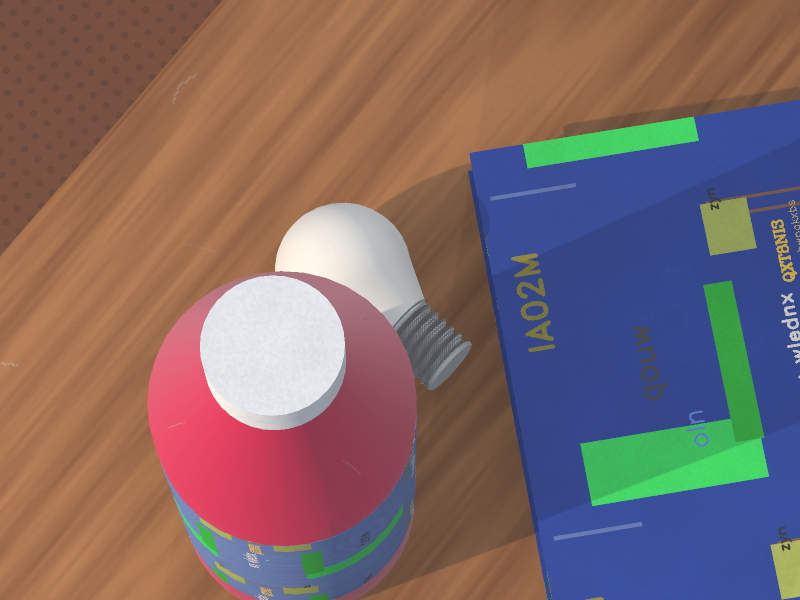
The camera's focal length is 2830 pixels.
The bottle located at (288, 436) — depth?
A) 46.8 in
B) 23.6 in
B
From the viewpoint of this shot, is the spot at (20, 385) under 20 in away?
A) No
B) Yes
A
Let me know the depth of the spot at (361, 224).
A) 13.0 in
B) 28.4 in
B
Checking: how far is the bulb located at (377, 275) from my camera right now?
A) 28.3 in
B) 18.5 in
C) 12.1 in
D) 43.4 in
A
Work out how far the spot at (651, 36) is from the camera's viewpoint.
A) 8.1 in
B) 15.7 in
C) 30.4 in
C
Taking depth into account, what's the distance between the spot at (425, 450) and the bottle located at (288, 436)?
A) 11.5 in
B) 5.6 in
C) 23.4 in
B
